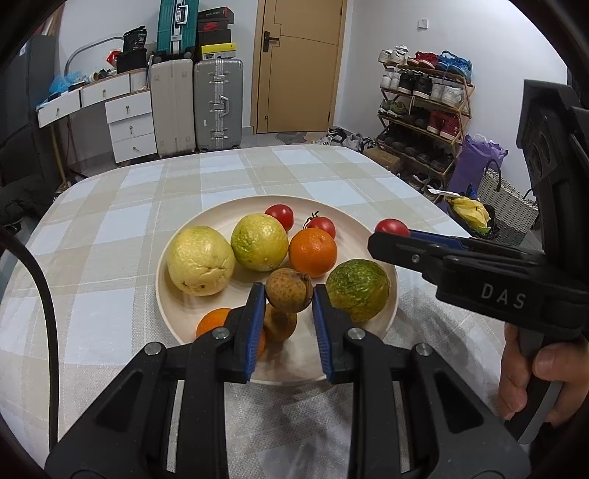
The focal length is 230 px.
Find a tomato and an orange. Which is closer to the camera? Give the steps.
Tomato: at (281, 212), depth: about 26.1 cm
Orange: at (311, 250), depth: about 20.5 cm
Depths: 20.5 < 26.1
Answer: orange
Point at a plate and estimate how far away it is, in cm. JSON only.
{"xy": [291, 361], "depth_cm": 15.6}
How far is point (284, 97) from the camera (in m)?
2.27
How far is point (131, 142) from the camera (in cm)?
145.4
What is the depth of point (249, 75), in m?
1.96
